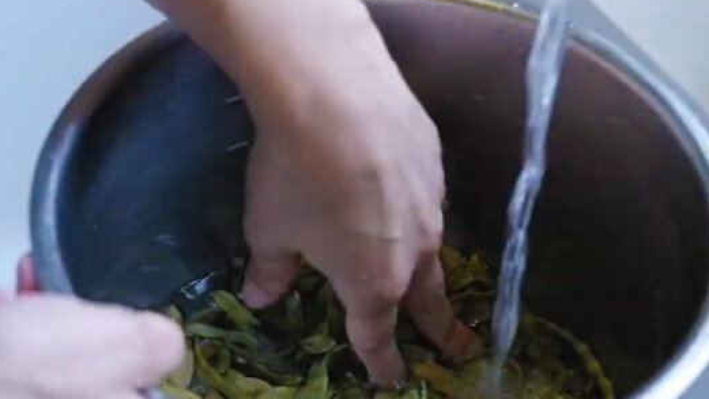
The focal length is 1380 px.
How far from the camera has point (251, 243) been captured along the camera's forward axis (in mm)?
555

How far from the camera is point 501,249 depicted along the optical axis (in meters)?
0.64

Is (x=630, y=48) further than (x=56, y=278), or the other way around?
(x=630, y=48)

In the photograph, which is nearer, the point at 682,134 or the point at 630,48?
the point at 682,134

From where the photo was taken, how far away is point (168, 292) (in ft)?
2.02

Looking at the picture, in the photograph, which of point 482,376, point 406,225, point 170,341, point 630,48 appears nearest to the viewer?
point 170,341

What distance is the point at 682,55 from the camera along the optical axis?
68 cm

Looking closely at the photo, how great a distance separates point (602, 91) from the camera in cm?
55

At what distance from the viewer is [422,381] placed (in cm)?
58

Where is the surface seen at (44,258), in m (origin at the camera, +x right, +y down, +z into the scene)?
(-0.10, 0.02, 0.45)

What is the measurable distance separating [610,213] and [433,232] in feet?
0.32

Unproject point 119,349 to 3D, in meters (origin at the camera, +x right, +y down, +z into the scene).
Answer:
(-0.07, 0.04, 0.38)

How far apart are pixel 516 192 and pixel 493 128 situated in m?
0.03

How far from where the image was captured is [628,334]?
1.93 ft

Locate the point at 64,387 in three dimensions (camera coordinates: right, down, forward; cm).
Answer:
(-8, 5, 37)

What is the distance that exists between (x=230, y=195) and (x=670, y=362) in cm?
25

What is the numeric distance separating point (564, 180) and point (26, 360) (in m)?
0.29

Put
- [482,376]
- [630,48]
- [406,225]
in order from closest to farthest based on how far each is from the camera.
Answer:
1. [406,225]
2. [482,376]
3. [630,48]

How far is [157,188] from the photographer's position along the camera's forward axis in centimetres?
59

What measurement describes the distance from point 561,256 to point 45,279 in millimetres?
256

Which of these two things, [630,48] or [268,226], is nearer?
[268,226]

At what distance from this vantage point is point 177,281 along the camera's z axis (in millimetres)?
621

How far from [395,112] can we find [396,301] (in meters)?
0.07
